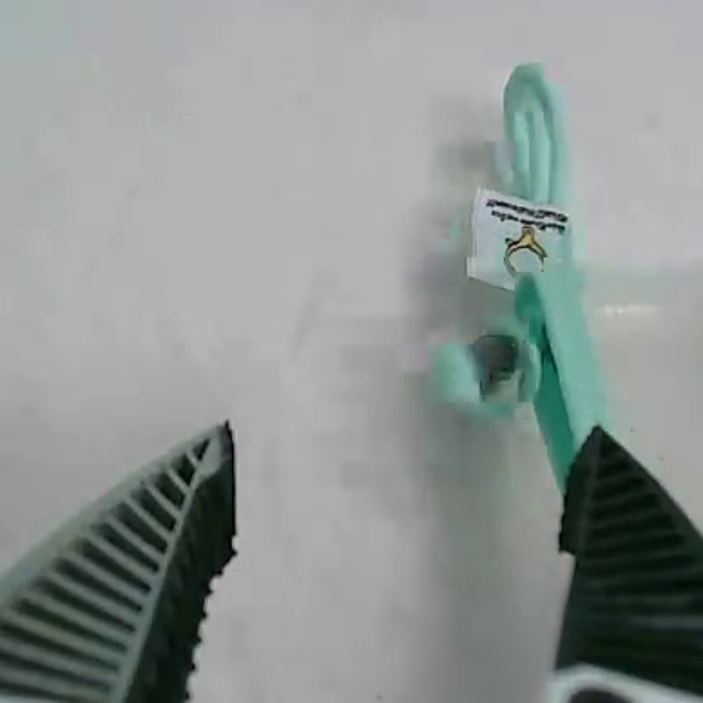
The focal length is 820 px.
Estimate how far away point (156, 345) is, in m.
0.238
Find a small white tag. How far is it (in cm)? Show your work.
Pixel: (519, 232)
Edge pixels: (474, 237), (569, 247)
Apparent span = √((569 - 474)² + (247 - 237)²) = 96 px
Physical span ≈ 2.4 cm
Depth = focal length × physical span / apparent span = 820 × 2.4 / 96 = 20.5 cm
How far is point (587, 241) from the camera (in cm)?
23.9
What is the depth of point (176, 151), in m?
0.268
